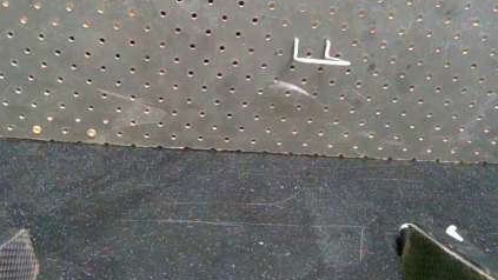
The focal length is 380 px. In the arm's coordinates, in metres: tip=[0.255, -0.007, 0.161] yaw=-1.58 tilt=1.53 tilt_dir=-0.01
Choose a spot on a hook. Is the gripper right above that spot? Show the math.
Hook: at (325, 61)
Going straight down, the gripper lands: below the picture
Error right in the picture: about 0.093 m
Error up in the picture: about 0.257 m
Picture right, in the arm's axes = (cos(yaw), sin(yaw)) = (cos(-1.58), sin(-1.58)) = (-0.009, -1.000)
Picture up, in the arm's axes = (-sin(yaw), cos(yaw)) = (1.000, -0.009)
Move = error right * picture right + error up * picture up = 0.093 * (-0.009, -1.000) + 0.257 * (1.000, -0.009) = (0.256, -0.095) m
Target = tip + move = (0.255, -0.007) + (0.256, -0.095) = (0.511, -0.102) m
Distance to move = sqrt(0.256^2 + (-0.095)^2) = 0.273 m
Lined up (within 0.02 m)? 0.273 >= 0.02, so no
